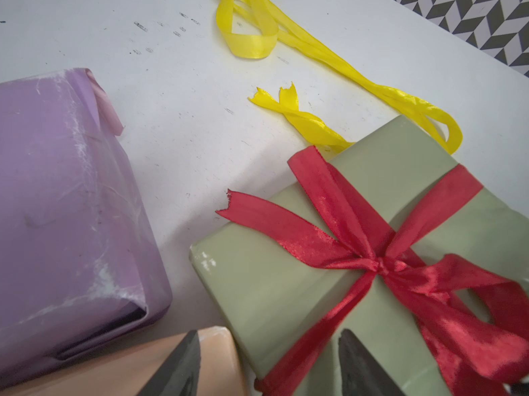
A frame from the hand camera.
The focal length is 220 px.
The olive green box near 265,283 and the lilac box near 21,202, which one is more close to the robot fingers?
The olive green box.
